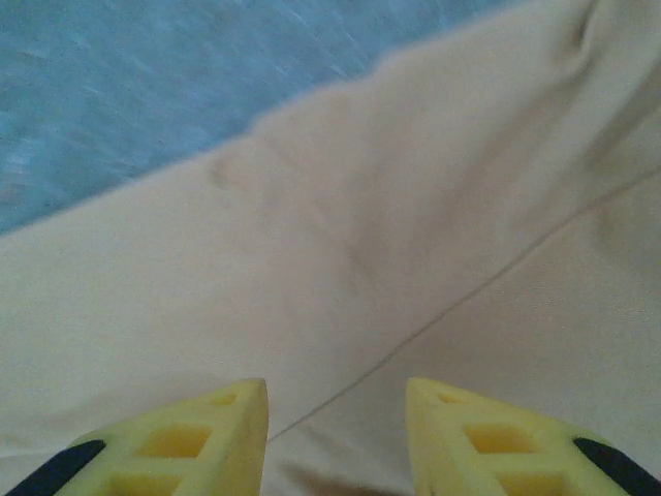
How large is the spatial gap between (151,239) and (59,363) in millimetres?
87

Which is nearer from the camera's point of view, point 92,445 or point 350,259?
point 92,445

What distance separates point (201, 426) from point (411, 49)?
119mm

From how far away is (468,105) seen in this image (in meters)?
0.12

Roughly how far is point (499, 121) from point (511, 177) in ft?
0.06

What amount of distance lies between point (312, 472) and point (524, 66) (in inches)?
6.37

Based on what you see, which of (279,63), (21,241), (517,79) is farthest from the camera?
(21,241)

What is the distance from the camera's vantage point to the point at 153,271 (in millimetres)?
169

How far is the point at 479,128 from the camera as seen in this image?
0.407 feet

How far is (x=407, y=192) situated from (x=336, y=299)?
0.149 feet

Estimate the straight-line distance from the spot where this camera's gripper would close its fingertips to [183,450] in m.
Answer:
0.04

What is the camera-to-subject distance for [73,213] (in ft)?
0.58

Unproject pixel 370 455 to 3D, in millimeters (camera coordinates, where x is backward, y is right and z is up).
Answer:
(-150, 13, -79)

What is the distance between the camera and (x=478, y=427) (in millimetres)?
70

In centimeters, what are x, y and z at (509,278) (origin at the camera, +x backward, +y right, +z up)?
(-12.7, 5.5, -1.1)

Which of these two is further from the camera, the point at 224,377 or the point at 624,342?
the point at 224,377

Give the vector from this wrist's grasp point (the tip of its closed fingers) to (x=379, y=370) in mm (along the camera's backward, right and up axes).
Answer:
(-51, 16, -10)

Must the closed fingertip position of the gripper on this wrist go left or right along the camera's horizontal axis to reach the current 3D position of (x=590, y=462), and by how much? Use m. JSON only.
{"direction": "right", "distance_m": 0.036}

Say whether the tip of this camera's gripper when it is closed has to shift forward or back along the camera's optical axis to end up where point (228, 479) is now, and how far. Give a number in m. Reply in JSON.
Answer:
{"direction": "back", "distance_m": 0.029}

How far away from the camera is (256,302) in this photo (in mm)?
156

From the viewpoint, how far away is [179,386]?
0.17 meters

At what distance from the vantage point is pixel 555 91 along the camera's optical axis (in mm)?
116

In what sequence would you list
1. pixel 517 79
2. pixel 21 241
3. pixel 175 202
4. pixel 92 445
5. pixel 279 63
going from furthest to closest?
1. pixel 21 241
2. pixel 175 202
3. pixel 279 63
4. pixel 517 79
5. pixel 92 445

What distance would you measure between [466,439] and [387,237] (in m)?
0.08

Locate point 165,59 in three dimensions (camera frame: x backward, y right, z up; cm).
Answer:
(-15.4, -6.5, 7.1)

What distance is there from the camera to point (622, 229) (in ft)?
0.38

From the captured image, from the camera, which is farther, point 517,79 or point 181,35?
point 181,35
